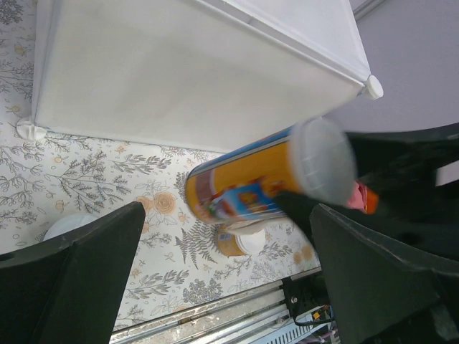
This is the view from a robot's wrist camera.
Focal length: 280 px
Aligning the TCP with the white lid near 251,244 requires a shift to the right.
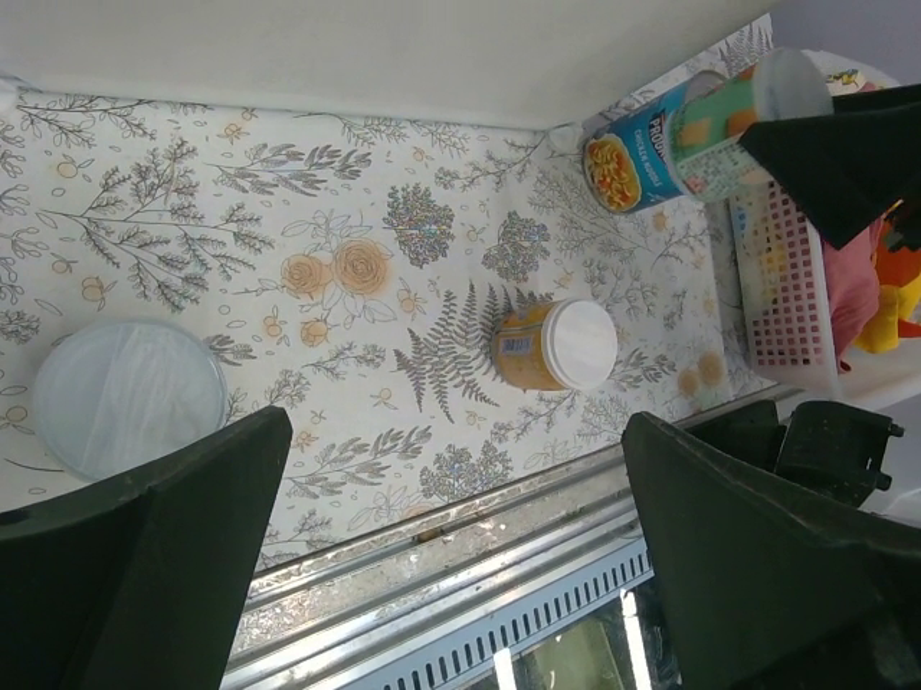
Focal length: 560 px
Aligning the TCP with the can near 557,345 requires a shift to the right.
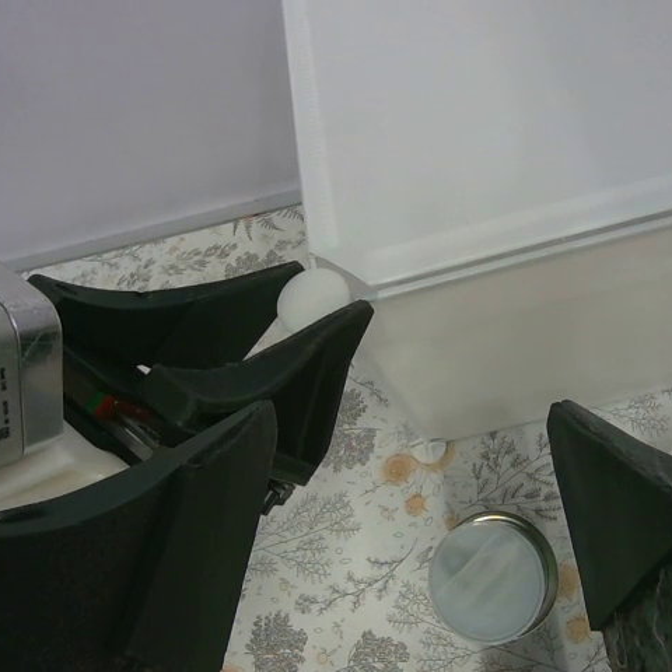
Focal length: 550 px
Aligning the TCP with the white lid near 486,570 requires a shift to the right.
